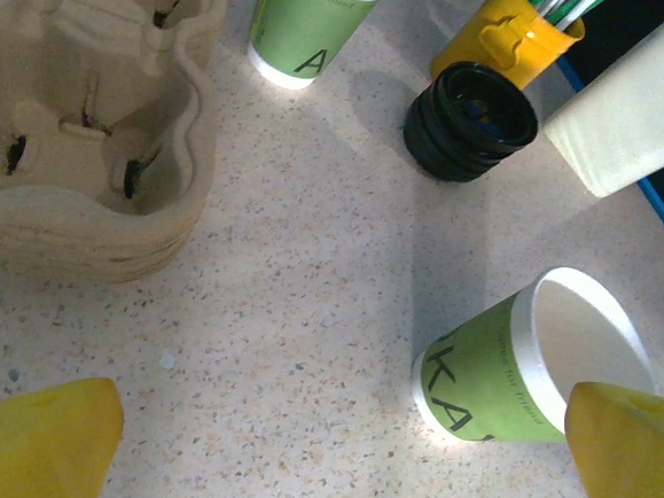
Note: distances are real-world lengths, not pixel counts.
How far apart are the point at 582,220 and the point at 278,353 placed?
39.3 centimetres

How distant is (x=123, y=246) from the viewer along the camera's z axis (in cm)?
16.2

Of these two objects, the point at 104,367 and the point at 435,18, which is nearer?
the point at 104,367

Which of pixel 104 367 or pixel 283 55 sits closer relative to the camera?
pixel 104 367

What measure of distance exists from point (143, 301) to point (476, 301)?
243 mm

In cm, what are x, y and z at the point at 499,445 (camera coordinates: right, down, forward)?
(11.2, 13.2, 29.9)

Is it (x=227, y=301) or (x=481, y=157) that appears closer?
(x=227, y=301)

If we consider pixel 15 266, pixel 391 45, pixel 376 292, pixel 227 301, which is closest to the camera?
pixel 15 266

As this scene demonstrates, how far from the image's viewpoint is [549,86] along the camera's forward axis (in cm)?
60.7

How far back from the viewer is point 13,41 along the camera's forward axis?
0.585ft

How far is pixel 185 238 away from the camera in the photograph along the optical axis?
0.191 meters

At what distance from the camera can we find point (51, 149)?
19.8 centimetres

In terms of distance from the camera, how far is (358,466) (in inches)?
9.77

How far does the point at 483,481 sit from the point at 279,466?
0.137 m

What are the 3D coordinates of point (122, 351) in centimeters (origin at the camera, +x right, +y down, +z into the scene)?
(-10.2, 5.0, 21.8)

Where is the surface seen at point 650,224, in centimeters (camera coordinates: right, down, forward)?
(41.3, -3.2, 56.9)

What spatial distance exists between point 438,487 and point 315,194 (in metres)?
0.203

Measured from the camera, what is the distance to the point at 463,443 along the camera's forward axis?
0.287m

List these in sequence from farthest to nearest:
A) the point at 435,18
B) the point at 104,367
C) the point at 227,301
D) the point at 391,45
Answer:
the point at 435,18 → the point at 391,45 → the point at 227,301 → the point at 104,367

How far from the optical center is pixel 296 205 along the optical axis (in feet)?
1.011

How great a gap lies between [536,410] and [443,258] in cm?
16.5

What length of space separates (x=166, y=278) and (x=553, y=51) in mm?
380

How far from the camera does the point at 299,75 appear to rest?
1.118 feet
